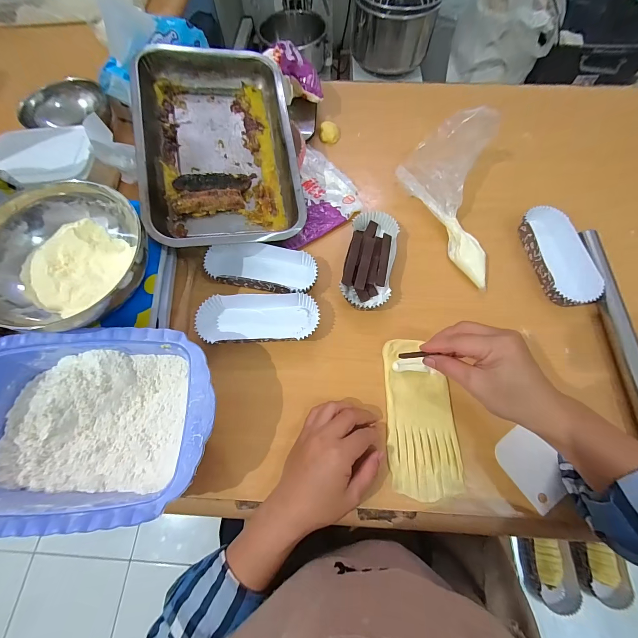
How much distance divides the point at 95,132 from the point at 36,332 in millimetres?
273

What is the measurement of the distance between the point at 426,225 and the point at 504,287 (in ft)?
0.45

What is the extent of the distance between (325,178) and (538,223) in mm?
316

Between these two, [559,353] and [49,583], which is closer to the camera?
[559,353]

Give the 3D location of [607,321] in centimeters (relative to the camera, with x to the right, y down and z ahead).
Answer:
(36.3, 0.3, 37.1)

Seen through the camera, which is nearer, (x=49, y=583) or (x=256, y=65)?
(x=256, y=65)

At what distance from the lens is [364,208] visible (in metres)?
0.46

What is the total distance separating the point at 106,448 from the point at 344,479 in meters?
0.25

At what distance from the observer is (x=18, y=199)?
320mm

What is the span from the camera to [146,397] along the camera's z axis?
1.084ft

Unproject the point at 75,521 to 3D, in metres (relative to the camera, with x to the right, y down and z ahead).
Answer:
(-0.205, 0.171, 0.247)

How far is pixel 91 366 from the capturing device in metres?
0.31

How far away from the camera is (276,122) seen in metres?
0.44

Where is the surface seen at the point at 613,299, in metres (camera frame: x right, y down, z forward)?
(0.370, -0.025, 0.371)

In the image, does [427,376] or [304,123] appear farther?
[304,123]

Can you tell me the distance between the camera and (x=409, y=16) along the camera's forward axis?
3.955 ft

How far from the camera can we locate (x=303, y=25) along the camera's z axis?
4.497ft

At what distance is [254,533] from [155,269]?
31.6cm

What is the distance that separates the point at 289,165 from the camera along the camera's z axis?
16.36 inches

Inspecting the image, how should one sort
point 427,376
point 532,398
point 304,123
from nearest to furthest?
point 532,398 → point 427,376 → point 304,123

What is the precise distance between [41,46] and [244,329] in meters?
0.77

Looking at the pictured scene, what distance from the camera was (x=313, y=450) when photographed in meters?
0.28

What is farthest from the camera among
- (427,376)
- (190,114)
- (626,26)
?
(626,26)
